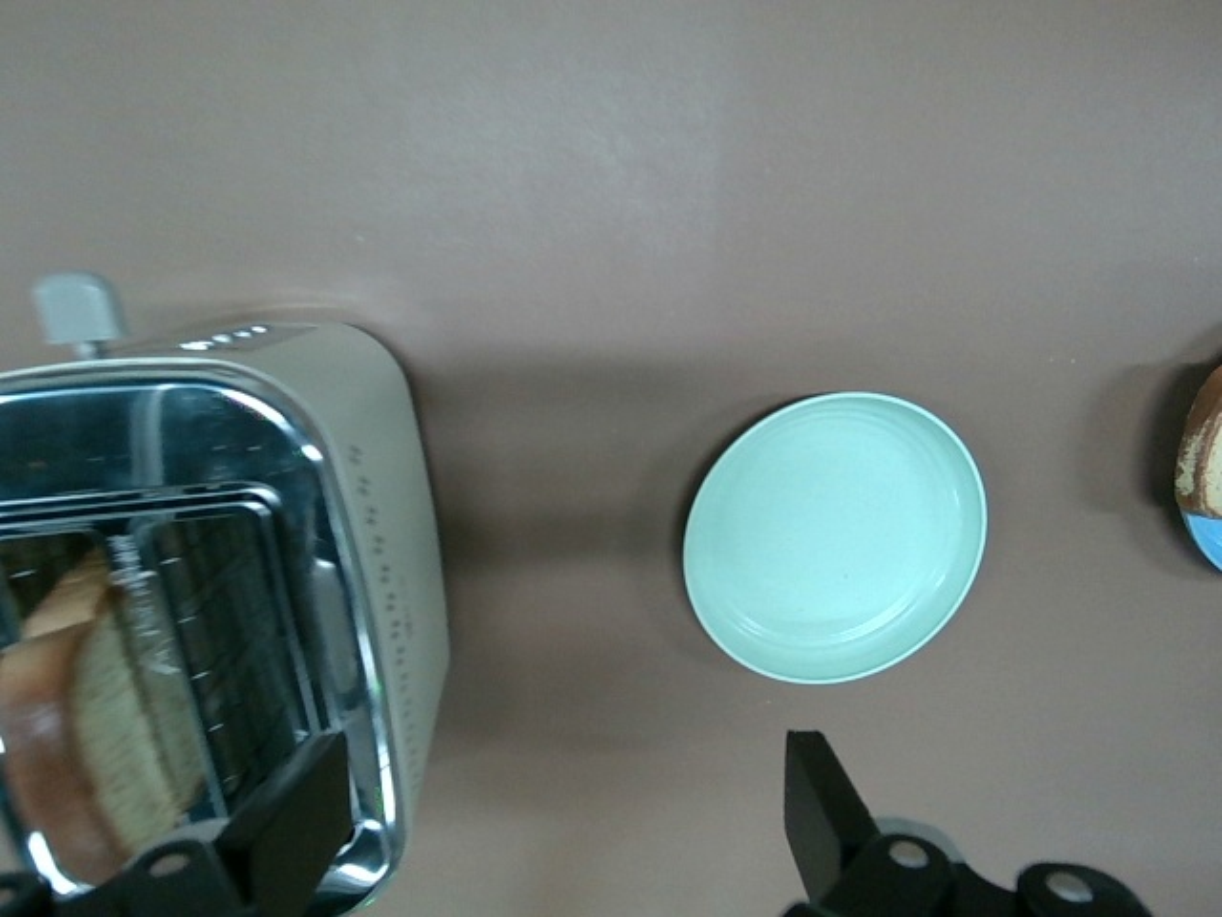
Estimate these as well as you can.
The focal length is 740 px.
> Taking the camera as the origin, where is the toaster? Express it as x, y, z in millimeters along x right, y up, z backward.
[-153, -21, -282]
